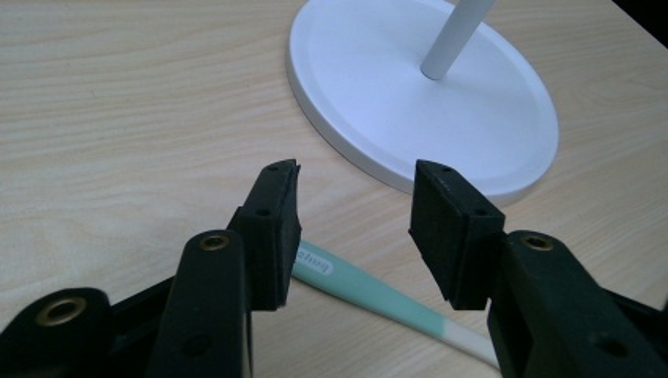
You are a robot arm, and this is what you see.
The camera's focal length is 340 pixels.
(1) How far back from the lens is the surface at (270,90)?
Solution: The distance from the camera to the surface at (270,90) is 8.4 in.
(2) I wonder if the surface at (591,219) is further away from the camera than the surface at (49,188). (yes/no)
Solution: yes
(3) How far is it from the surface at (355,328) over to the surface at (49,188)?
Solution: distance from the surface at (355,328) to the surface at (49,188) is roughly 5.9 in
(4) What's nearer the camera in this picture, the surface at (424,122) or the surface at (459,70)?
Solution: The surface at (424,122) and the surface at (459,70) differ in depth, and the closer of them is the surface at (424,122).
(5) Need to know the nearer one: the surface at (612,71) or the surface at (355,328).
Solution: Looking at the surface at (612,71) and the surface at (355,328), what sits nearer the lens is the surface at (355,328).
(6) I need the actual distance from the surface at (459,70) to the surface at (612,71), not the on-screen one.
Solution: The straight-line distance between the surface at (459,70) and the surface at (612,71) is 8.5 in.
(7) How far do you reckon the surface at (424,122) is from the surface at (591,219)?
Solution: Straight-line distance, the surface at (424,122) to the surface at (591,219): 5.3 in.
